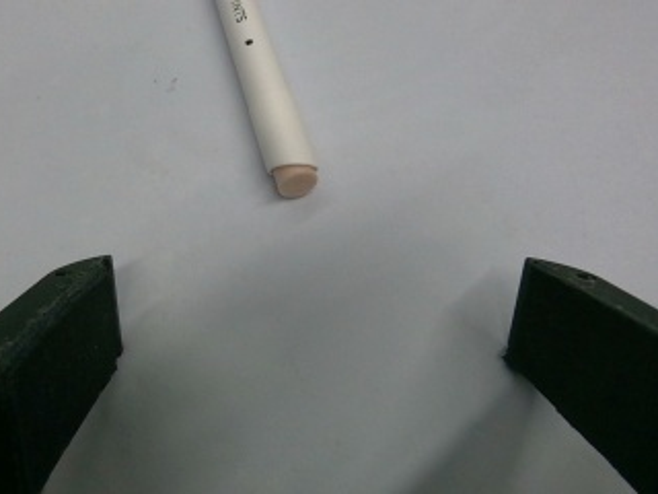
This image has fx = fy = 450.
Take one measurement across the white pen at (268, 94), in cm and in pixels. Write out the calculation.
True span: about 1.2 cm
Opposite edges: (248, 102), (289, 88)
Span in pixels = sqrt((289 - 248)^2 + (102 - 88)^2) = 43 px
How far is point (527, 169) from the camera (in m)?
0.12
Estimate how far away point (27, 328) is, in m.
0.06
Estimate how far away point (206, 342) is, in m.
0.10
